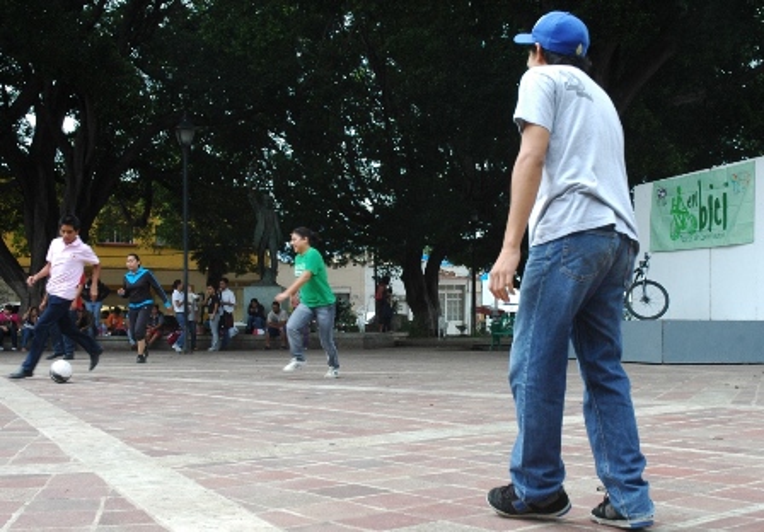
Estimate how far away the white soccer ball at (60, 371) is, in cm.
1184.4
